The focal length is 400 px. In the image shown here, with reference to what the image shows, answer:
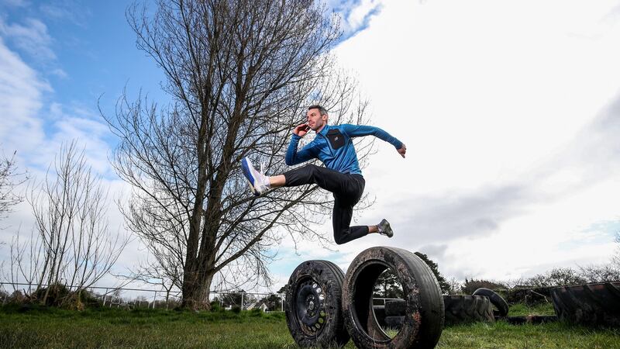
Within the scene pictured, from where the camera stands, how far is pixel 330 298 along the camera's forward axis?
3.62m

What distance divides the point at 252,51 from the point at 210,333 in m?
9.15

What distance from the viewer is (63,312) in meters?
9.74

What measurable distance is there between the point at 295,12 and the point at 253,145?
4.74 meters

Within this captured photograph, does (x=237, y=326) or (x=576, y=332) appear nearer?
(x=576, y=332)

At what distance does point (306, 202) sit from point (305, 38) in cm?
547

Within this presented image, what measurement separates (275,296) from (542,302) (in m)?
10.5

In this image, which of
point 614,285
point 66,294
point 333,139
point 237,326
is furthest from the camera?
point 66,294

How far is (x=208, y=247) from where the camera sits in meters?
11.9

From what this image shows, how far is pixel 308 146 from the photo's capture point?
4.18m

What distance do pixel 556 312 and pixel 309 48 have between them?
33.9 ft

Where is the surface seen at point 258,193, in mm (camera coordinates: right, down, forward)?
(-465, 171, 3578)

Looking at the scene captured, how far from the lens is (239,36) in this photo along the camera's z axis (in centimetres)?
1255

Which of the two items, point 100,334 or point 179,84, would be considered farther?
point 179,84

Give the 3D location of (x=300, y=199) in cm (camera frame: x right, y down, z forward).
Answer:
(-30, 79, 1238)

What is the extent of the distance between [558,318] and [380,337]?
3.98 metres

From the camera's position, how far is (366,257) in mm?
3326

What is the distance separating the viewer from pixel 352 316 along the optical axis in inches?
133

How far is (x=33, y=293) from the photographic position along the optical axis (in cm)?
1122

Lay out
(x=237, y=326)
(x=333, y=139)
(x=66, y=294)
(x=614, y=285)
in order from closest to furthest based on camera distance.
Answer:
(x=333, y=139) < (x=614, y=285) < (x=237, y=326) < (x=66, y=294)

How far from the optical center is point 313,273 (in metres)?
3.86

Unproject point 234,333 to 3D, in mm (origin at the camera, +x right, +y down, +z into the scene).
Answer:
(-1156, 2425, 6074)

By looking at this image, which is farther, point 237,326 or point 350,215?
point 237,326
